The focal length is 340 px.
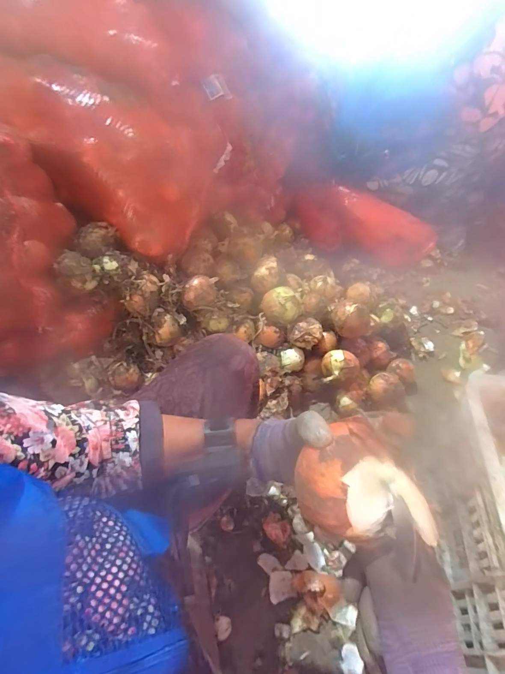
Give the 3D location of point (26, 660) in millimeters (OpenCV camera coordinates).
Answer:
(-122, 175, 181)

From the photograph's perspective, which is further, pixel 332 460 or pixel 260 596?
pixel 260 596

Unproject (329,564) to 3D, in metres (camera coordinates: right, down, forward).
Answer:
(0.152, 0.450, 0.664)

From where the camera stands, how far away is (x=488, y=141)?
1178mm

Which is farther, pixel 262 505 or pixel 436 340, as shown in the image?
pixel 436 340

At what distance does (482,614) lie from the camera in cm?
38.4

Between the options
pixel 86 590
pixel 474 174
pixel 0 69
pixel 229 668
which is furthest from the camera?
pixel 474 174

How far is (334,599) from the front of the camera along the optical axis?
614mm

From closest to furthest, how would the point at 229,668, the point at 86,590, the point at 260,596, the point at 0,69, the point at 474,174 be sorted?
the point at 86,590 → the point at 229,668 → the point at 260,596 → the point at 0,69 → the point at 474,174

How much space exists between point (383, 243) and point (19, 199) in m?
1.16

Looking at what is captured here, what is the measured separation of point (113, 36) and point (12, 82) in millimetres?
228

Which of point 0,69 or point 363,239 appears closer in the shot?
point 0,69

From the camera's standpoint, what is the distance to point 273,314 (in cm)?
82.5

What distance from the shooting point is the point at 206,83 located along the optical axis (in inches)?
28.89

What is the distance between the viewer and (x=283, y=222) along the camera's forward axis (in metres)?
1.37

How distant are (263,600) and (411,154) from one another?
52.89 inches

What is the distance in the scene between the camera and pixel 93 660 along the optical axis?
20.9cm

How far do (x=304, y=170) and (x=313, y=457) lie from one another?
1254 mm

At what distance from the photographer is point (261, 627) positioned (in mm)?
608

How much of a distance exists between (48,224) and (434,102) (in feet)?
3.97

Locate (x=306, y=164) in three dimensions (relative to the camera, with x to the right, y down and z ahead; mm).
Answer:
(205, -653, 1272)

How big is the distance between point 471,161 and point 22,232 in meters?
1.41

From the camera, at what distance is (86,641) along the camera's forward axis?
213 millimetres
